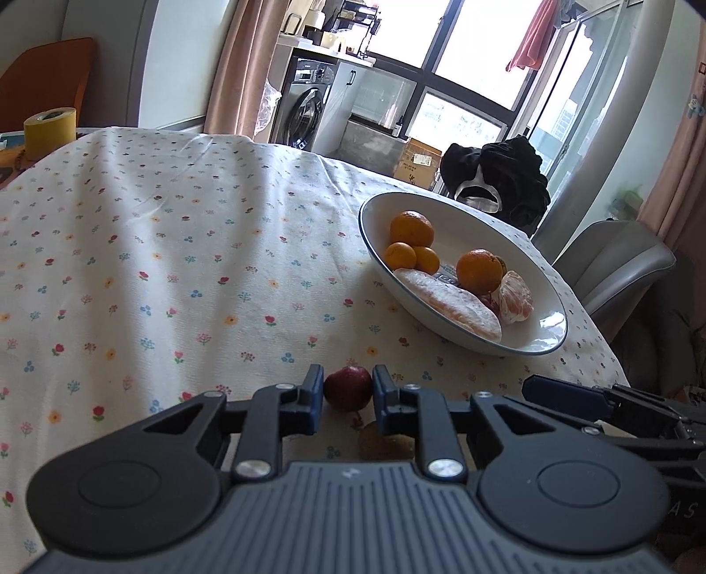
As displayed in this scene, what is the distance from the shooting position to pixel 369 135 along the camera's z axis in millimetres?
2581

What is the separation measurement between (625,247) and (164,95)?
5.114 feet

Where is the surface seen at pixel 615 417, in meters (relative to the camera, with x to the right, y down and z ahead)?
(0.148, 0.068, 0.128)

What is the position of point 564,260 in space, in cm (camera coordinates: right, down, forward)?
(84.0, -13.5, 107.9)

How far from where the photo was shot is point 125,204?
21.0 cm

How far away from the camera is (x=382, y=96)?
2423 millimetres

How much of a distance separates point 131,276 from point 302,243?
141 millimetres

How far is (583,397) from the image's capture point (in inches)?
5.61

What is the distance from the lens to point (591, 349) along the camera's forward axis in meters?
0.30

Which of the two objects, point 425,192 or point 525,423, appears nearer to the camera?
point 525,423

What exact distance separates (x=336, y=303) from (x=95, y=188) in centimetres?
24.1

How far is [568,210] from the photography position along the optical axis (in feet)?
3.46

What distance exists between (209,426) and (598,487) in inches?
3.59

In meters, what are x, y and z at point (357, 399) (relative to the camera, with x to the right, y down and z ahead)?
(0.003, 0.044, 0.133)

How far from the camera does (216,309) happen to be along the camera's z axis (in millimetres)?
186

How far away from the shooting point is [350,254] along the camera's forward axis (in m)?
0.27

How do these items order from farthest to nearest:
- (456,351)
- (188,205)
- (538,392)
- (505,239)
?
1. (505,239)
2. (188,205)
3. (456,351)
4. (538,392)

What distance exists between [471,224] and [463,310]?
16.4cm

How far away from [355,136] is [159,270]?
9.099 feet

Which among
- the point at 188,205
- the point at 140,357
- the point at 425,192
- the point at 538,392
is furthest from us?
the point at 425,192

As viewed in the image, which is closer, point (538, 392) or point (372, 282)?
point (538, 392)

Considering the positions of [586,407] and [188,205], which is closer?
[586,407]

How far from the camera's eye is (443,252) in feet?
1.05
